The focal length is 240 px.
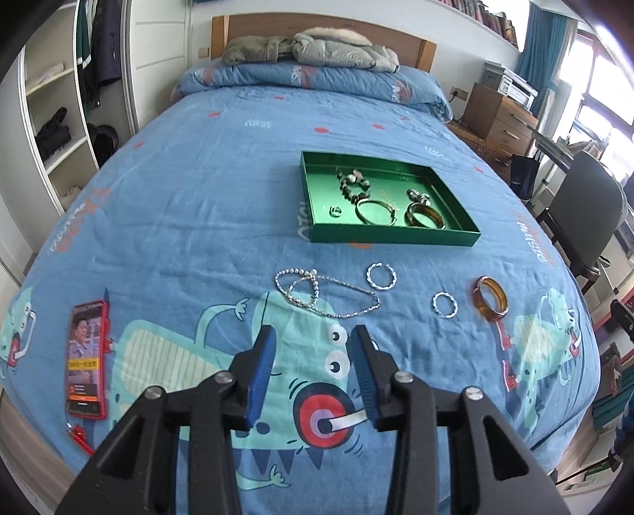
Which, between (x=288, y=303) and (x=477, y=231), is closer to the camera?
(x=288, y=303)

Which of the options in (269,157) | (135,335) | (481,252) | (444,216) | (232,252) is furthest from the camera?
(269,157)

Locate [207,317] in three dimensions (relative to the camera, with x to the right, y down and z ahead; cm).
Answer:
(-12.0, 5.7, 25.0)

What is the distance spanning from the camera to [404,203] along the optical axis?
0.418 metres

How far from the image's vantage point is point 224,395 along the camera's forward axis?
6.9 centimetres

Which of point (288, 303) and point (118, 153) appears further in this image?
point (118, 153)

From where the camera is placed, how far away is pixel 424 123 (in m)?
0.932

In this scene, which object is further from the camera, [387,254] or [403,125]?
[403,125]

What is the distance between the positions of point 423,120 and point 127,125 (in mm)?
1592

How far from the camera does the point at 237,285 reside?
27.7 cm

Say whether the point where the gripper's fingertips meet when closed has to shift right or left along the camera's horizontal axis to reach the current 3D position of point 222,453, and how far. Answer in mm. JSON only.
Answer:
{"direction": "left", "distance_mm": 23}

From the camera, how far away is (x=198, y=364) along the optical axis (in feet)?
0.722

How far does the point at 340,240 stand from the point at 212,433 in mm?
298

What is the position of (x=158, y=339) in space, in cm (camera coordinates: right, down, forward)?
(-17.6, 8.2, 22.7)

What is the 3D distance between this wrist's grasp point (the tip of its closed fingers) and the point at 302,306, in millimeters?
141

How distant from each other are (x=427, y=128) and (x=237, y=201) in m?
0.950

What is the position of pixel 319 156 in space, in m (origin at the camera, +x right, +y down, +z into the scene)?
(0.011, -0.217, 0.444)

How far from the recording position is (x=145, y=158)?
1.505ft

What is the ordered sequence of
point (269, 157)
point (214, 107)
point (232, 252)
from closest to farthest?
1. point (232, 252)
2. point (269, 157)
3. point (214, 107)

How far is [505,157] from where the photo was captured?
1.345 metres

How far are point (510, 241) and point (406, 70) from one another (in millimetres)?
1309

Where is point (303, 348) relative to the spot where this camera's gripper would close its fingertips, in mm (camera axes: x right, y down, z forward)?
(-10, 50, 115)

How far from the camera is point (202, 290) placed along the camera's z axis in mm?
269

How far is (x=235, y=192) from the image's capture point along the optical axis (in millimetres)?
381

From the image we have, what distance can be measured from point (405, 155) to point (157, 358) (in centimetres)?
69.0

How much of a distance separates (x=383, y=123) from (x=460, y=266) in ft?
2.203

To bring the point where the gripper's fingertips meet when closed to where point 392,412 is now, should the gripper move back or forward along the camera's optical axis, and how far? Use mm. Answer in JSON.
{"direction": "back", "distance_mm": 64}
